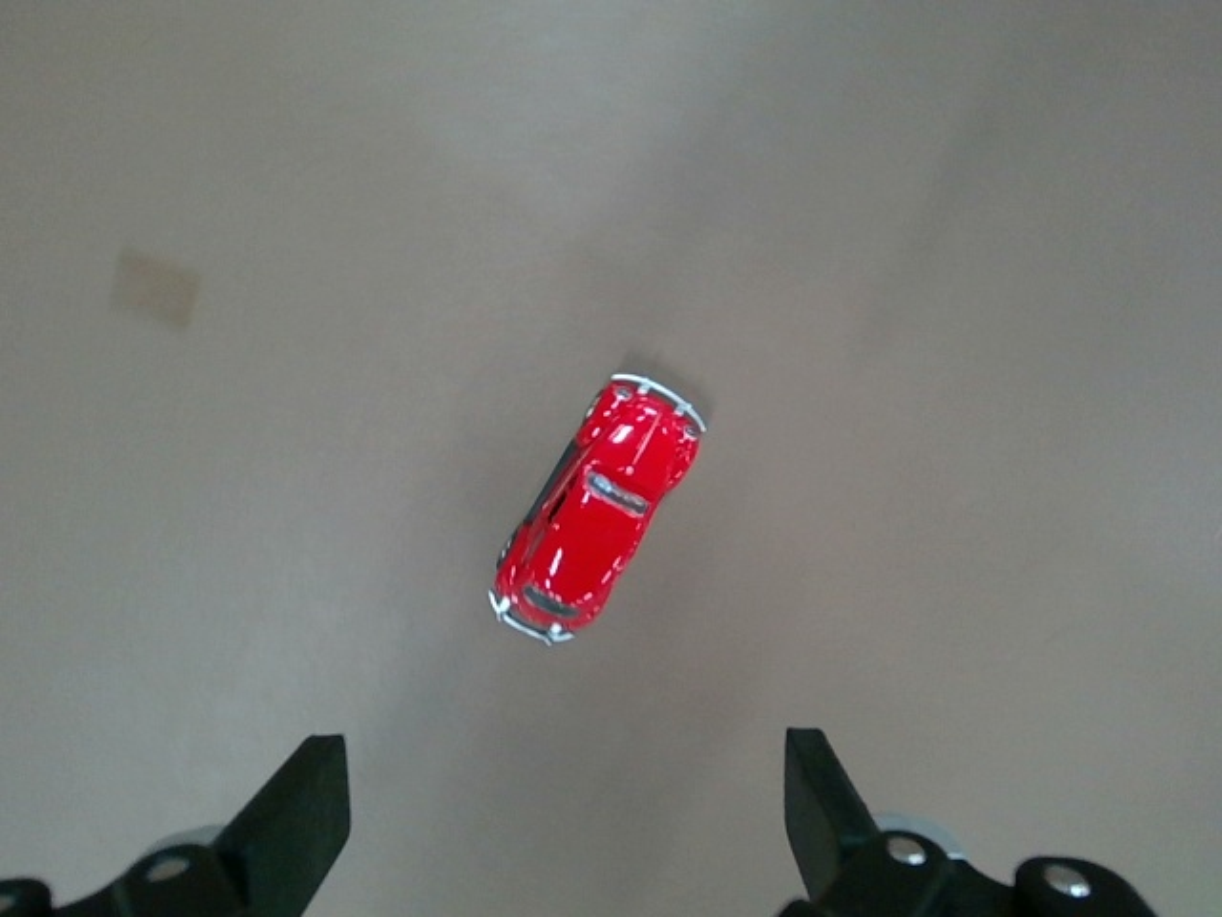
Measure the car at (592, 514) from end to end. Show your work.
True size ~ 12.5 cm
Edge pixels: (521, 631), (677, 375)
Apparent size = sqrt((677 - 521)**2 + (631 - 375)**2) = 300 px
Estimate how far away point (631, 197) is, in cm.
28.5
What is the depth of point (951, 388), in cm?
31.4
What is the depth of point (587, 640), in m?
0.327
